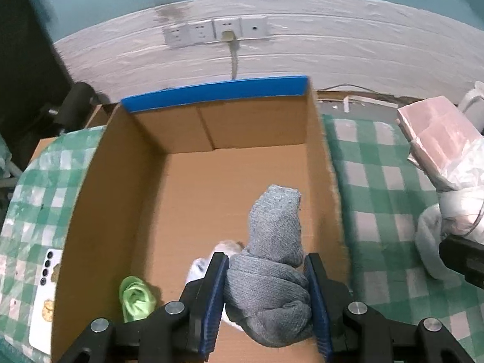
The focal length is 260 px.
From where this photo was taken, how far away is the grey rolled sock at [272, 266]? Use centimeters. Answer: 10.1 centimeters
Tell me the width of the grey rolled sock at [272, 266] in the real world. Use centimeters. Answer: 3.4 centimeters
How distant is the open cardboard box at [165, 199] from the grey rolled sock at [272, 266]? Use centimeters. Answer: 25.0 centimeters
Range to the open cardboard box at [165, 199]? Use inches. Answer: 12.3 inches
